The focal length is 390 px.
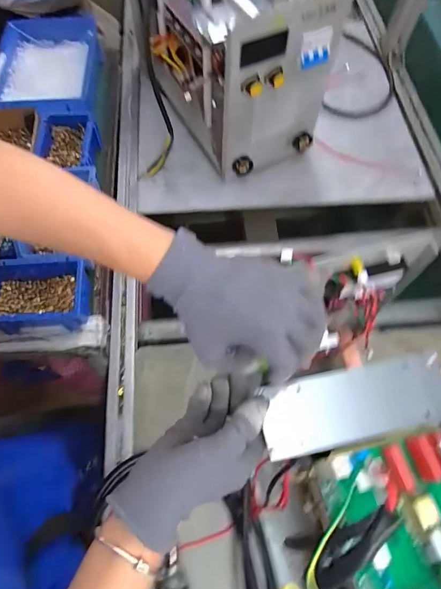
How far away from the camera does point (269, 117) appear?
0.71m

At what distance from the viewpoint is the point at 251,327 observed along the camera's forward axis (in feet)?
0.98

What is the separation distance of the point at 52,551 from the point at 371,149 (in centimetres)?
85.8

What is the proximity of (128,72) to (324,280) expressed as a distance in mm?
889

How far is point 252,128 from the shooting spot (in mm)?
716

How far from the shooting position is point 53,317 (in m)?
0.56

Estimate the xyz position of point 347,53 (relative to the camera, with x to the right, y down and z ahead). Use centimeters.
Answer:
(30.3, -58.8, 94.2)

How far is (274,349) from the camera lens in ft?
1.00

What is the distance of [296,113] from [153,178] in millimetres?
305

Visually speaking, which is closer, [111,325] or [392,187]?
[111,325]

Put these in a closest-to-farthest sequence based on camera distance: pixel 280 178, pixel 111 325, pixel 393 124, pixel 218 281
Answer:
pixel 218 281 → pixel 111 325 → pixel 280 178 → pixel 393 124

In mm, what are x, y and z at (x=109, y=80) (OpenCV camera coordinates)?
(-286, -551, 972)

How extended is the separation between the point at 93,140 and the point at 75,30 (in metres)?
0.30

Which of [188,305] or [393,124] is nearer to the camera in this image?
[188,305]

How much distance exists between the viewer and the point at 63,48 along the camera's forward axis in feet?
2.90

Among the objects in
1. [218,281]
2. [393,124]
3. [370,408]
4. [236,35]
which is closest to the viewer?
[218,281]

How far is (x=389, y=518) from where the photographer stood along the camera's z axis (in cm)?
27.1

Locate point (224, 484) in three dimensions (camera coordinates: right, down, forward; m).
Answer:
(0.002, 0.152, 0.326)

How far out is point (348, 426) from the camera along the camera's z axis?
1.183ft

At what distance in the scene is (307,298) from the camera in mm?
316

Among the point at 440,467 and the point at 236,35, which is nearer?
the point at 440,467

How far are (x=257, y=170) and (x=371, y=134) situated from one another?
270 millimetres

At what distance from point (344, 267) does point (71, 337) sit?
17.08 inches
